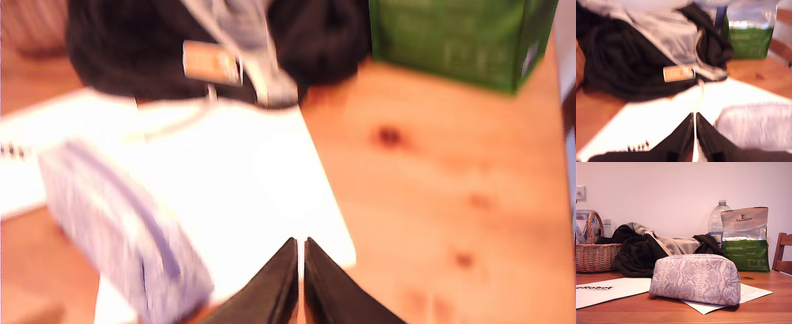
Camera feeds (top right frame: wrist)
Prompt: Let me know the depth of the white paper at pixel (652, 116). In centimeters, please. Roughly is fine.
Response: 36 cm.

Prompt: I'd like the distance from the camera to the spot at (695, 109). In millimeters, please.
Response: 379 mm.

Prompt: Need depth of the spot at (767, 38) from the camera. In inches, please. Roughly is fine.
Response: 24 in.

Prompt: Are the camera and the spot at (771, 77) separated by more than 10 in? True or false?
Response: True.

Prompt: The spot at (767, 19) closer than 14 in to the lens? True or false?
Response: False.

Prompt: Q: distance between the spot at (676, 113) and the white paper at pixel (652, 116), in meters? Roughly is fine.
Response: 0.05 m.

